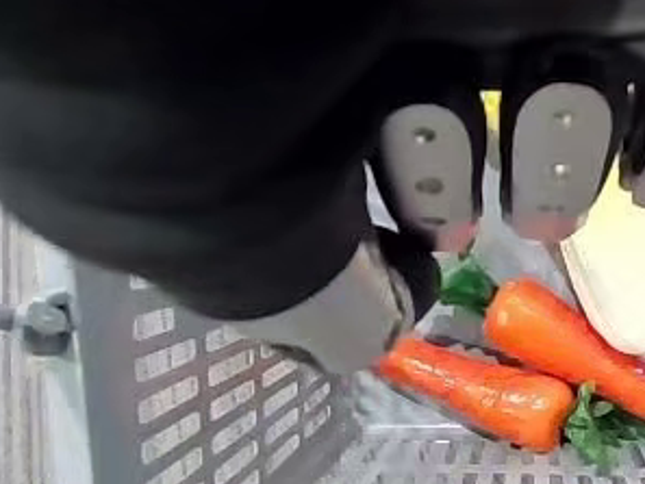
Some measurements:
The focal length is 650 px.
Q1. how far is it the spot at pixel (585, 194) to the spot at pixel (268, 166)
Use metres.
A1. 0.051

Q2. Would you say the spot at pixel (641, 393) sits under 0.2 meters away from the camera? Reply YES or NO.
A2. NO.

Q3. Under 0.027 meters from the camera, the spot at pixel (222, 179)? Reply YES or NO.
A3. NO.

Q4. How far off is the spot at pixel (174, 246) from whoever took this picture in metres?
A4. 0.073

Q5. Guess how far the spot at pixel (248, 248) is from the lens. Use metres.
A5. 0.075

